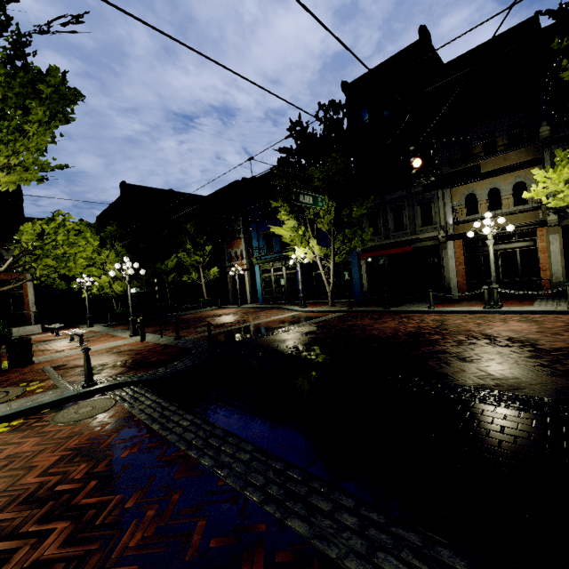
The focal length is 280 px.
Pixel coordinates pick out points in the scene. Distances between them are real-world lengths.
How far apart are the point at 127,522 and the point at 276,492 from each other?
137 centimetres

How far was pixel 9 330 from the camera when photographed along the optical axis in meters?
9.67

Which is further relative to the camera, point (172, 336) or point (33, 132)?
point (172, 336)

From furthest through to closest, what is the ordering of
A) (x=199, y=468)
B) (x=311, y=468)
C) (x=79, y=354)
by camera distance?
(x=79, y=354)
(x=199, y=468)
(x=311, y=468)

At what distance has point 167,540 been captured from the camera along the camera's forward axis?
2.34 metres

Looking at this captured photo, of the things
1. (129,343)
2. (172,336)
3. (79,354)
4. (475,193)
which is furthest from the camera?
(475,193)

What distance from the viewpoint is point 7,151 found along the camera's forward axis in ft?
18.1

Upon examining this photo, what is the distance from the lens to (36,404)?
545 cm

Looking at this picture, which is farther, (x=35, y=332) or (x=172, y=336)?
(x=35, y=332)

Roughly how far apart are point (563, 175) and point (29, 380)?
1635 centimetres

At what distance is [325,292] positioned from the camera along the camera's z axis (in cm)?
2244

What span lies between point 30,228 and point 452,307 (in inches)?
560

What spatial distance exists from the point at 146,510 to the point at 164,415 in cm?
211

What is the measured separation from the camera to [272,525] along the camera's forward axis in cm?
238

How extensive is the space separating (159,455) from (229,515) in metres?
1.50

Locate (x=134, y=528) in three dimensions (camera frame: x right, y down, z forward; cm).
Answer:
(-131, 214, 249)

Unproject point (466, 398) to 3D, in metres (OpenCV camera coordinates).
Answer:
(2.70, 1.70, 4.22)

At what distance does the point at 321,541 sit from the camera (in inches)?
85.9

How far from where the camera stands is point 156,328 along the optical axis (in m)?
16.4

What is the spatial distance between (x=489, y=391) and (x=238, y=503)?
3989 mm

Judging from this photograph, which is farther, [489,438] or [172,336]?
[172,336]

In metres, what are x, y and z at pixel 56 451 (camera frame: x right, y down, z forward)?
(-3.16, 2.31, 3.94)

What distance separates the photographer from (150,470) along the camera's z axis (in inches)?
130
